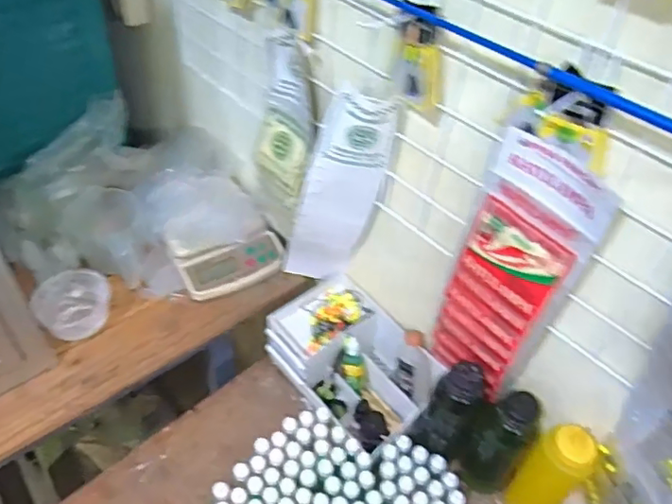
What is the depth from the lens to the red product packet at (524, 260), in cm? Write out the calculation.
Edge pixels: (583, 163), (488, 385)
Actual size parallel to the image plane ≈ 25.3 cm
Size in pixels = √((583 - 488)² + (385 - 163)²) = 241 px
Focal length ≈ 580 px
Depth = focal length · actual size / size in pixels = 580 · 25.3 / 241 = 60.9 cm
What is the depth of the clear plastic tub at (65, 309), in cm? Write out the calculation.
Edge pixels: (29, 305), (109, 305)
Actual size parallel to the image plane ≈ 11.4 cm
Size in pixels = 109 - 29 = 80 px
Depth = focal length · actual size / size in pixels = 580 · 11.4 / 80 = 82.7 cm
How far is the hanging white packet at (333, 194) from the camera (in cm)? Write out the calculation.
Edge pixels: (370, 95), (314, 278)
Actual size parallel to the image plane ≈ 24.7 cm
Size in pixels = √((370 - 314)² + (278 - 95)²) = 191 px
Depth = focal length · actual size / size in pixels = 580 · 24.7 / 191 = 75.0 cm
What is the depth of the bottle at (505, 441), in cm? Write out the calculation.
Edge pixels: (530, 393), (470, 489)
Actual size parallel to the image plane ≈ 14.2 cm
Size in pixels = √((530 - 470)² + (489 - 393)²) = 113 px
Depth = focal length · actual size / size in pixels = 580 · 14.2 / 113 = 72.9 cm
